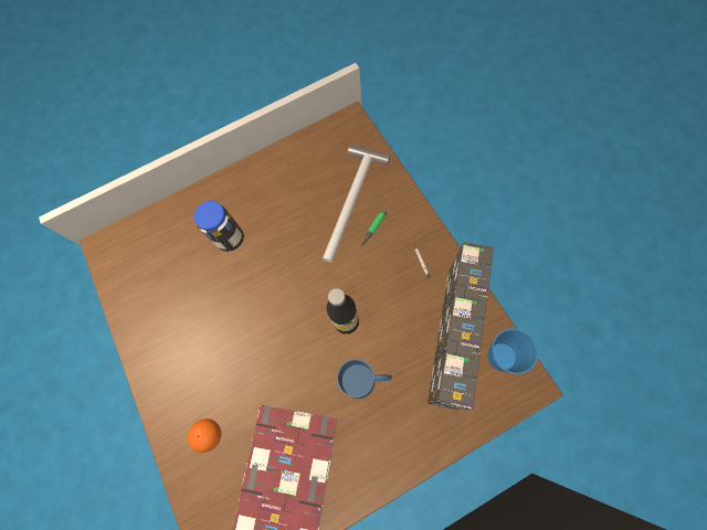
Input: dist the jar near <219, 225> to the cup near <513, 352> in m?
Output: 0.714 m
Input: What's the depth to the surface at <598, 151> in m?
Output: 1.942 m
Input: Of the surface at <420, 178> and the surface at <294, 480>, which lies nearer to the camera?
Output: the surface at <294, 480>
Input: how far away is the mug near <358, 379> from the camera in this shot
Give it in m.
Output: 0.943 m
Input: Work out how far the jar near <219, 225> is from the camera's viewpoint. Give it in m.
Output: 0.946 m
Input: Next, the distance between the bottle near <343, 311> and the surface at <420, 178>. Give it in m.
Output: 1.280 m
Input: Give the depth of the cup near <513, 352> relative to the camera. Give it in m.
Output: 0.940 m
